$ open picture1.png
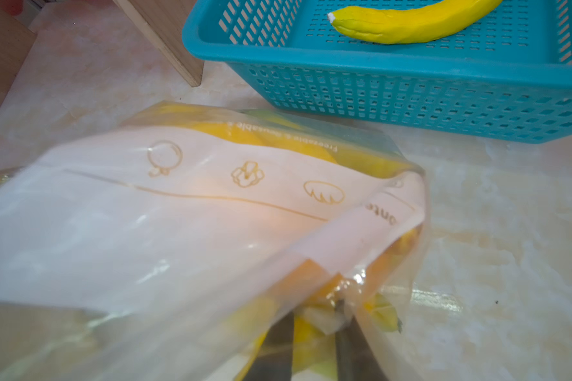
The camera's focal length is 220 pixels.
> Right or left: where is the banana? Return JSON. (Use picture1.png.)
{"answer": "right"}
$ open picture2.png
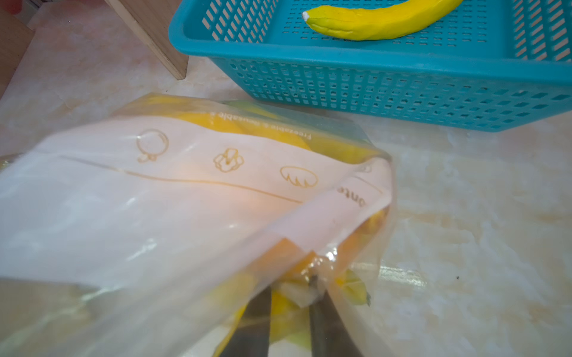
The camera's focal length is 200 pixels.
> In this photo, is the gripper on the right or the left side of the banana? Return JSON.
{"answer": "left"}
